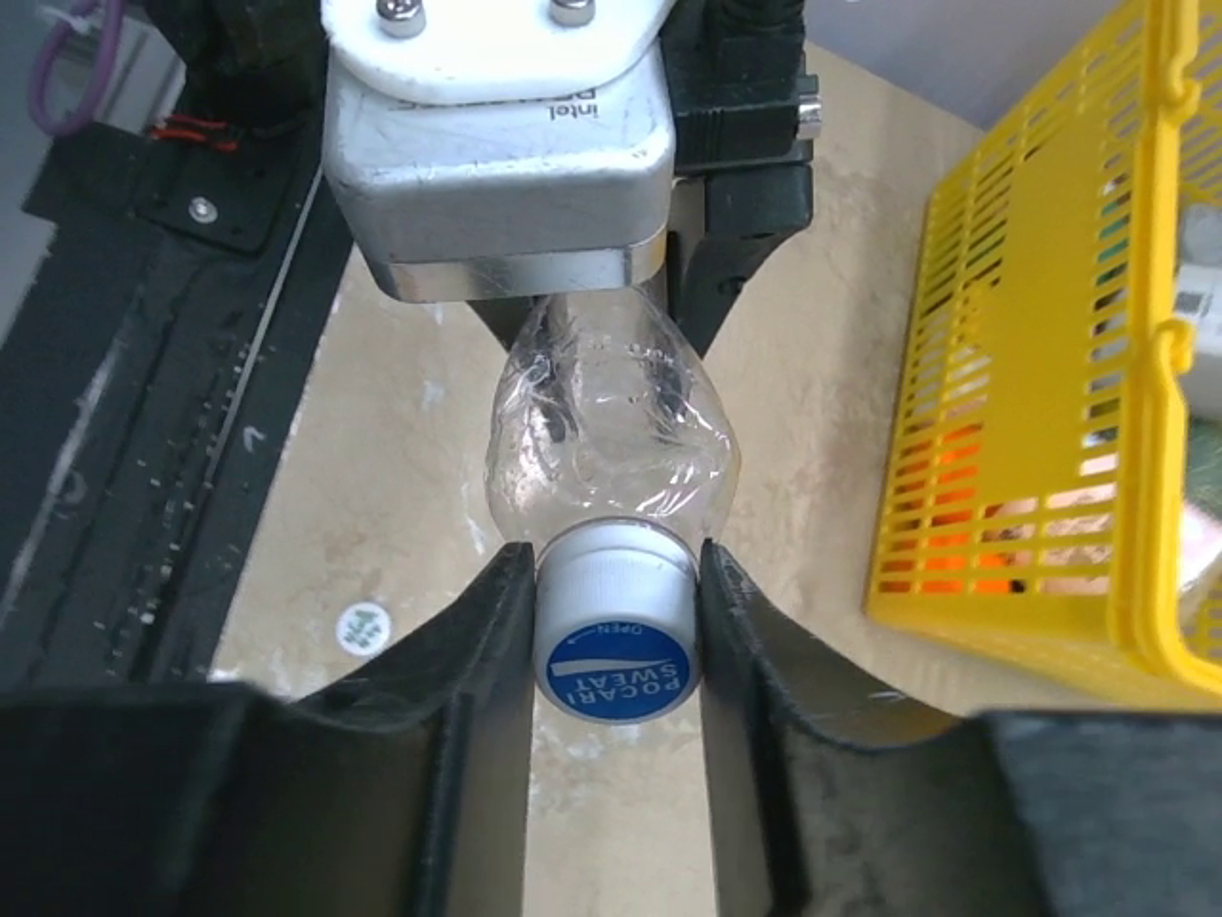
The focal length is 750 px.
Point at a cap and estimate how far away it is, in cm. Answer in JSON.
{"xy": [617, 660], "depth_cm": 12.9}
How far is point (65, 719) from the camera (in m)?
0.034
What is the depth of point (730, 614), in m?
0.106
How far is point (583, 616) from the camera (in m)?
0.126
